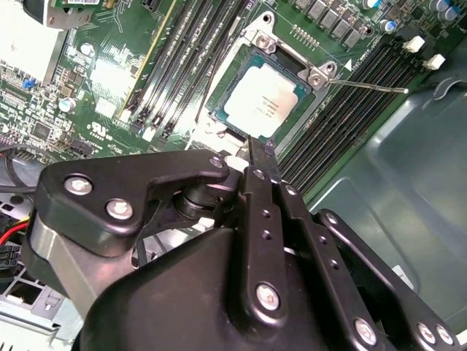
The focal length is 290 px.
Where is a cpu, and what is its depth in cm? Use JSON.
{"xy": [264, 102], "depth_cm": 20.7}
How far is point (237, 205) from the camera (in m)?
0.105
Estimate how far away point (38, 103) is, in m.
0.215
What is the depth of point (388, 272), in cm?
10.0
